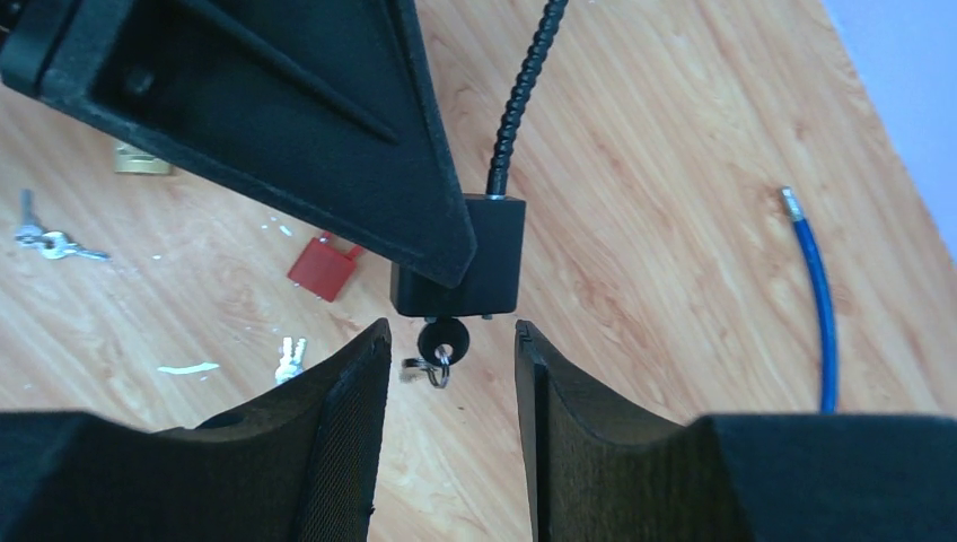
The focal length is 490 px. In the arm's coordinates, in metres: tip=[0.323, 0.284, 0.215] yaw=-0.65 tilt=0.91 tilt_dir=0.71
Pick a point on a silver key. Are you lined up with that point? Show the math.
Silver key: pixel (58, 247)
Where the gripper would land if it went straight down: (454, 331)
Offset right in the picture ≈ -0.199 m
Offset up in the picture ≈ 0.032 m
Picture right, in the arm's axes = (cos(yaw), sin(yaw)) = (cos(-0.65), sin(-0.65)) = (0.796, -0.605)
Picture up, in the arm's axes = (-sin(yaw), cos(yaw)) = (0.605, 0.796)
Move = offset right * picture right + offset up * picture up = -0.199 * (0.796, -0.605) + 0.032 * (0.605, 0.796) = (-0.139, 0.146) m
New position = tip + move = (0.323, 0.284) + (-0.139, 0.146) = (0.184, 0.430) m
Length of the move = sqrt((-0.139)^2 + 0.146^2) = 0.202 m
Lined up (within 0.02 m)? 0.202 >= 0.02, so no
